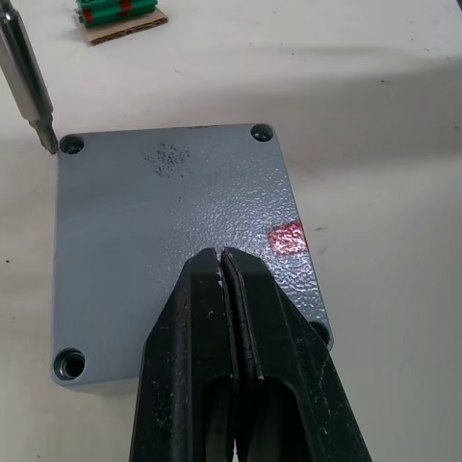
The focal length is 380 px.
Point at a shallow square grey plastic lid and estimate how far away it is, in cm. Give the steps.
Pixel: (147, 197)
Opposite edges: (55, 267), (298, 217)
Size in the image = sqrt((298 - 55)**2 + (267 - 217)**2) = 248 px
Physical size ~ 7.0 cm
Depth = focal length * physical size / size in the image = 380 * 7.0 / 248 = 10.7 cm
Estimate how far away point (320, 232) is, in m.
0.169
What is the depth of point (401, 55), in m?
0.229
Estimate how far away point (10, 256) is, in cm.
15.6
